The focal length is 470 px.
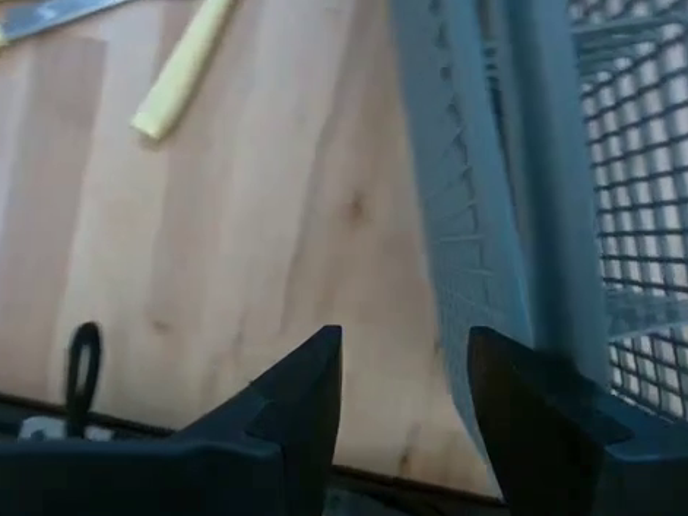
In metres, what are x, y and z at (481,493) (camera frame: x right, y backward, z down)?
(0.091, -0.309, 0.157)

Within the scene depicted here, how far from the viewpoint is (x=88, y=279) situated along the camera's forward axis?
303 mm

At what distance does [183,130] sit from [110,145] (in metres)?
0.05

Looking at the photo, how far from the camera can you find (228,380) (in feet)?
1.00

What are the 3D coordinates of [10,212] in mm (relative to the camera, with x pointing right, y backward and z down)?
(-212, -302, -29)

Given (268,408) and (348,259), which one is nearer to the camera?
(268,408)

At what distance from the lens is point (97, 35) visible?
0.30 metres

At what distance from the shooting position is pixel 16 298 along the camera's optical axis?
0.30m

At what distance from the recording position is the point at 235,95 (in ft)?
0.99

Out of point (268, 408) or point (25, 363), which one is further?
point (25, 363)

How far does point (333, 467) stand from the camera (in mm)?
304

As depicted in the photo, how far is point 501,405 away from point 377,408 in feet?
0.80

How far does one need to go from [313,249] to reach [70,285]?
157 millimetres

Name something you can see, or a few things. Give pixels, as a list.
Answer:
- end wall (456, 334)

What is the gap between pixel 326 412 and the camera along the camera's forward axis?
0.276 ft

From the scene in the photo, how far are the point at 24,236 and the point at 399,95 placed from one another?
0.26 metres

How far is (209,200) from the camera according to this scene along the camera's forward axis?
0.996ft
